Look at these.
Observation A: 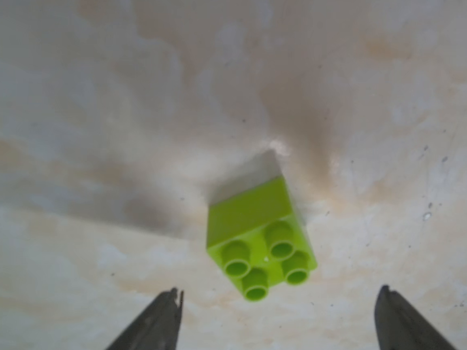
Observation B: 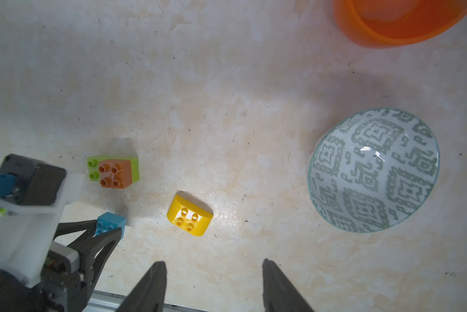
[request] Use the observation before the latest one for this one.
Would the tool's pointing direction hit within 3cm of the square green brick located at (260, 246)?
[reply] yes
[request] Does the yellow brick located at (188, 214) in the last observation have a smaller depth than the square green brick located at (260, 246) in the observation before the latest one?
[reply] no
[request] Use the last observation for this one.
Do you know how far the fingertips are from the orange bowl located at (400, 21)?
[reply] about 27.7cm
